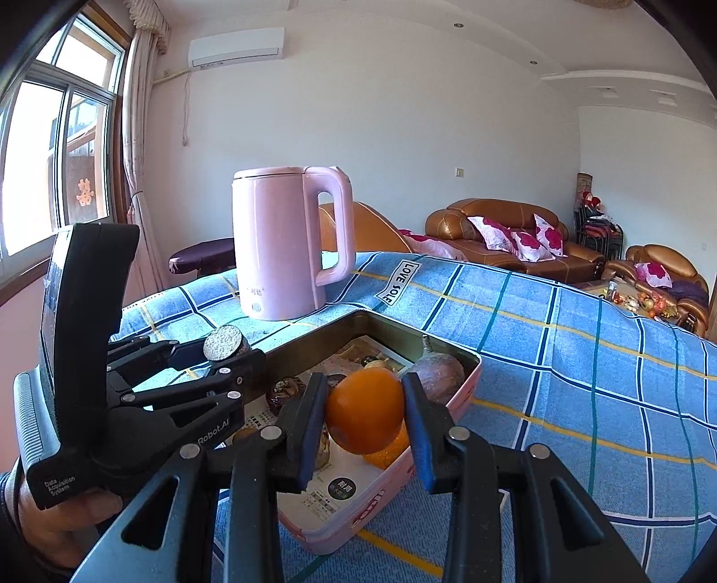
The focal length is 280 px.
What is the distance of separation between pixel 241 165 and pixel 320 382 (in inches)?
89.47

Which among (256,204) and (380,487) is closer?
(380,487)

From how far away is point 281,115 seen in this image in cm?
174.5

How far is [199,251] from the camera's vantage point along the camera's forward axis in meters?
1.646

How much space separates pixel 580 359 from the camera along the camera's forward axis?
9.87 inches

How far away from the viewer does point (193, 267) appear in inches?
60.24

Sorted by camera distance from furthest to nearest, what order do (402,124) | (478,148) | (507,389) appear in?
(478,148) → (402,124) → (507,389)

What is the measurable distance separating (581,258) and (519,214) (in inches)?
35.60

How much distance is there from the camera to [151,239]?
4.968 ft

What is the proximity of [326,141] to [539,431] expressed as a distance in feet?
7.700

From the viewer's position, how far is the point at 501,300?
0.354m

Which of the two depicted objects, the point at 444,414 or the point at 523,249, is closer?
the point at 444,414

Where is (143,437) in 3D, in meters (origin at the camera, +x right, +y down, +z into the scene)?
(-0.086, 0.051, 0.074)

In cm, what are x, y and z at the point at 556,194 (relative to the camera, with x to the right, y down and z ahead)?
(266.5, -156.7, 283.3)

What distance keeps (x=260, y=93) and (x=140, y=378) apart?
2.411 m

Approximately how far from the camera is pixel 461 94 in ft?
6.705

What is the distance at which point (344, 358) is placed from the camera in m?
0.297
